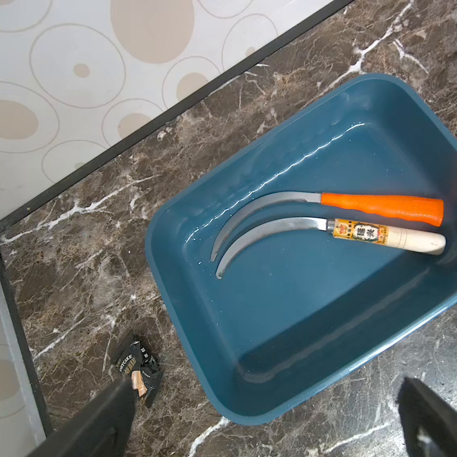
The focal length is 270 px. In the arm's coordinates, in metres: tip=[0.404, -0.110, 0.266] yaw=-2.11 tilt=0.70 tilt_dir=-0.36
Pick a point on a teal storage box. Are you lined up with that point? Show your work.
Teal storage box: pixel (301, 321)
Where the gripper would land if lowered straight down: (297, 328)
Offset right in the image ≈ 0.005 m
Offset up in the image ≈ 0.009 m
Image right, in the arm's axes = (cos(yaw), sin(yaw)) = (cos(-2.11), sin(-2.11)) = (-0.513, -0.858)
Image up, in the arm's axes = (-sin(yaw), cos(yaw)) = (0.858, -0.513)
Move = offset right * image right + offset up * image up = 0.005 * (-0.513, -0.858) + 0.009 * (0.858, -0.513) = (0.005, -0.009) m
Target = tip + move = (0.404, -0.110) + (0.005, -0.009) = (0.409, -0.119) m
Length of the move = sqrt(0.005^2 + (-0.009)^2) = 0.010 m
Lined up (within 0.02 m)? 0.010 < 0.02, so yes
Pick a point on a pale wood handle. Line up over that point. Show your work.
Pale wood handle: pixel (385, 237)
Where the gripper would land if lowered straight down: (297, 328)
Offset right in the image ≈ 0.108 m
Offset up in the image ≈ 0.101 m
Image right, in the arm's axes = (cos(yaw), sin(yaw)) = (cos(-2.11), sin(-2.11)) = (-0.513, -0.858)
Image up, in the arm's axes = (-sin(yaw), cos(yaw)) = (0.858, -0.513)
Move = offset right * image right + offset up * image up = 0.108 * (-0.513, -0.858) + 0.101 * (0.858, -0.513) = (0.031, -0.144) m
Target = tip + move = (0.404, -0.110) + (0.031, -0.144) = (0.435, -0.254) m
Length of the move = sqrt(0.031^2 + (-0.144)^2) = 0.147 m
Lined up to begin with (within 0.02 m)? 0.147 >= 0.02, so no
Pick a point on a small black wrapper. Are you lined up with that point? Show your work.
Small black wrapper: pixel (137, 371)
Where the gripper would land if lowered straight down: (297, 328)
Offset right in the image ≈ -0.200 m
Offset up in the image ≈ -0.048 m
Image right, in the arm's axes = (cos(yaw), sin(yaw)) = (cos(-2.11), sin(-2.11)) = (-0.513, -0.858)
Image up, in the arm's axes = (-sin(yaw), cos(yaw)) = (0.858, -0.513)
Move = offset right * image right + offset up * image up = -0.200 * (-0.513, -0.858) + (-0.048) * (0.858, -0.513) = (0.061, 0.196) m
Target = tip + move = (0.404, -0.110) + (0.061, 0.196) = (0.465, 0.086) m
Length of the move = sqrt(0.061^2 + 0.196^2) = 0.205 m
Lined up (within 0.02 m)? 0.205 >= 0.02, so no
